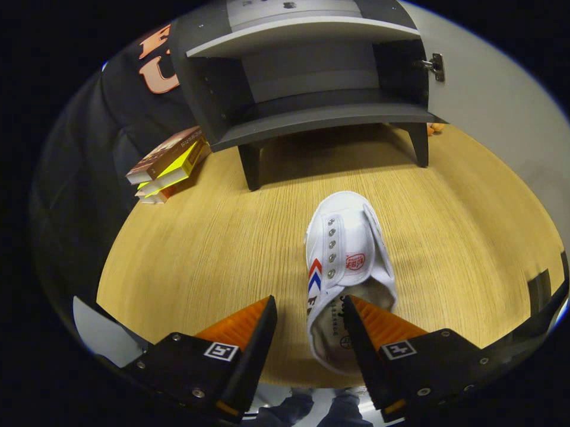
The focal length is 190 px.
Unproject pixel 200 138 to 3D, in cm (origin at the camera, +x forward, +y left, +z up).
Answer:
(47.8, 24.6, 24.2)

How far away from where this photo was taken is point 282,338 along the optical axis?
0.530 feet

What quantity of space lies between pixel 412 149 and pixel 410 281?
30.8 centimetres

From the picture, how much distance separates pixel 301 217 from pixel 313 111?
7.35 inches

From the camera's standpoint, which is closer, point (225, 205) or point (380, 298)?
point (380, 298)

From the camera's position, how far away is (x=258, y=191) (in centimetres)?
33.3

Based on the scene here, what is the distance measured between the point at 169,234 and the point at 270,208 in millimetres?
214

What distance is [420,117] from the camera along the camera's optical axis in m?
0.194

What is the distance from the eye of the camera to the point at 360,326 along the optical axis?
9.4 centimetres

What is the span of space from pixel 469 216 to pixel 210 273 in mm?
379

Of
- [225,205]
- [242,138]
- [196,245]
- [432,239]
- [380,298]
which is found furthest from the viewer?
[225,205]

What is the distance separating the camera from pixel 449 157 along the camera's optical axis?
279 mm

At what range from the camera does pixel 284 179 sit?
1.101 feet

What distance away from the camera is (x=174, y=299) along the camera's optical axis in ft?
0.749

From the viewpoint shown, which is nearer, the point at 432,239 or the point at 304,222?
the point at 432,239

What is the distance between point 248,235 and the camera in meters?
0.271

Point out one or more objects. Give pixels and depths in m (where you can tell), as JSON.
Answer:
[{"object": "wood-grain table", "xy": [193, 249], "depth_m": 0.284}, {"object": "plain pale panel", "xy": [496, 118]}, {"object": "shoe", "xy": [345, 249]}]

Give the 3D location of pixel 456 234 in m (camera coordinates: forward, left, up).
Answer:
(0.174, -0.216, -0.029)
